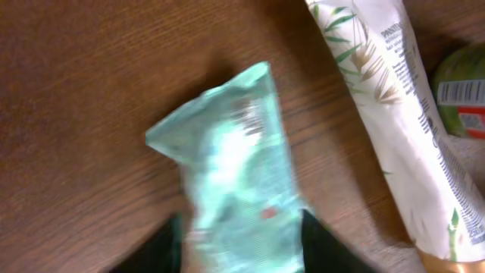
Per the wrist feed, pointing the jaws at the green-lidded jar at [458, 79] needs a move up.
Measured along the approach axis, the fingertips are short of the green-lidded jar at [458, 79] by 8.5 cm.
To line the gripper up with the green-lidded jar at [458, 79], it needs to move 13.7 cm right.
